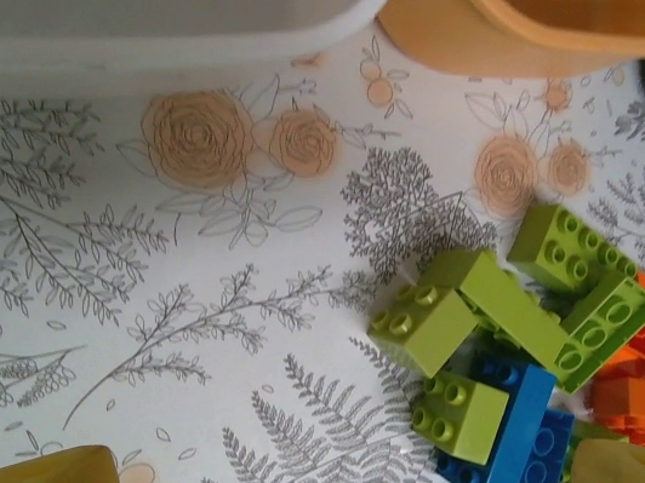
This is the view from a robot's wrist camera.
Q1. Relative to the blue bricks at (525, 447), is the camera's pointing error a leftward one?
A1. yes

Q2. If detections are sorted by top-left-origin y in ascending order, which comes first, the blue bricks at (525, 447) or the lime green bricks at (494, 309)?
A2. the lime green bricks

